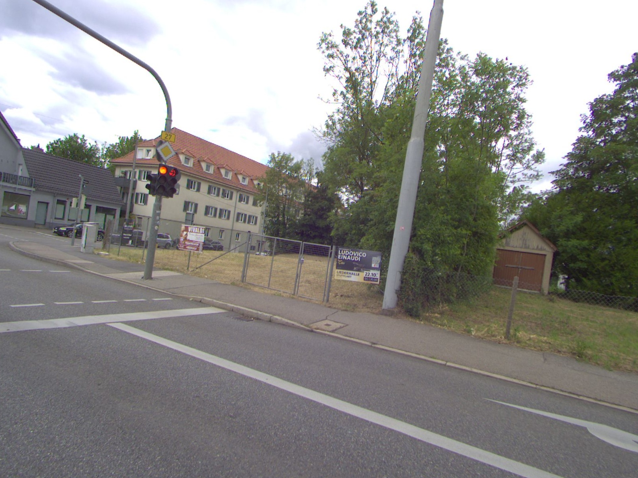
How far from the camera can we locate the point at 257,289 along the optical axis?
38.4 ft

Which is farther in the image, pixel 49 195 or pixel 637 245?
pixel 49 195

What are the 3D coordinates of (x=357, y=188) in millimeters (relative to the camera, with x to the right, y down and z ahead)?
(2792, -3542, 28697)

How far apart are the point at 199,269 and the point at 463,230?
877 cm

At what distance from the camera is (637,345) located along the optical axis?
9361mm

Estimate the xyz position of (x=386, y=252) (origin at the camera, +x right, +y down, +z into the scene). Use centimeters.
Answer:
(211, 43, 1251)

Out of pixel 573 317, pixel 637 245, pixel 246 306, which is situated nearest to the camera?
pixel 246 306

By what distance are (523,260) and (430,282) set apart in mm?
14182

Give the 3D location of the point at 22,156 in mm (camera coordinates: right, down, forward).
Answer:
(-28761, -7663, 37617)

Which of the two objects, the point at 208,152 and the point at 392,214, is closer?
the point at 392,214

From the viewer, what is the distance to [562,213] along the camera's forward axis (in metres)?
21.0

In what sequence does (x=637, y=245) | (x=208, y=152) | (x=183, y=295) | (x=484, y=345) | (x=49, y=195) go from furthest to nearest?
1. (x=208, y=152)
2. (x=49, y=195)
3. (x=637, y=245)
4. (x=183, y=295)
5. (x=484, y=345)

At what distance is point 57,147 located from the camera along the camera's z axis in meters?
48.3

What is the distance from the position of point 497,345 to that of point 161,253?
16.5m

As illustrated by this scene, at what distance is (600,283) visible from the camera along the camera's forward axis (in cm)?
2034

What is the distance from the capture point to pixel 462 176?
12670 mm

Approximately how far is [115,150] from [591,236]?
2327 inches

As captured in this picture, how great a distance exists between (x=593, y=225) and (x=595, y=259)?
5.44 feet

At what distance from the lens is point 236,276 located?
45.0 ft

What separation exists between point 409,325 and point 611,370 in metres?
3.63

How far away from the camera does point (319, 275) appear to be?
16863 mm

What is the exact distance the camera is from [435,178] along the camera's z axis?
34.1 ft

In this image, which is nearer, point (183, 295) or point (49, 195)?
point (183, 295)
